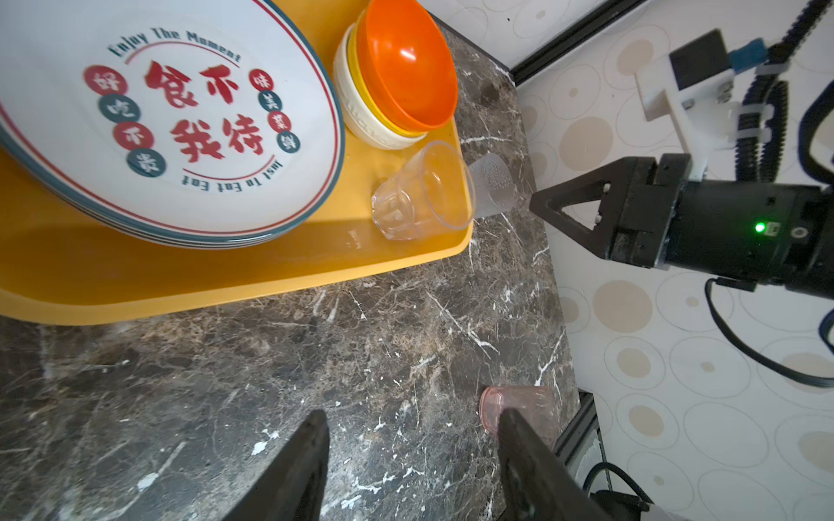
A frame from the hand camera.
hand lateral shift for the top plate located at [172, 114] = 16 cm to the left.
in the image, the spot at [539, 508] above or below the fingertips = Below.
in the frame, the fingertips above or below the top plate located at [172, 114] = Below.
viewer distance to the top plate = 20 cm.
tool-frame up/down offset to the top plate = 8 cm up.
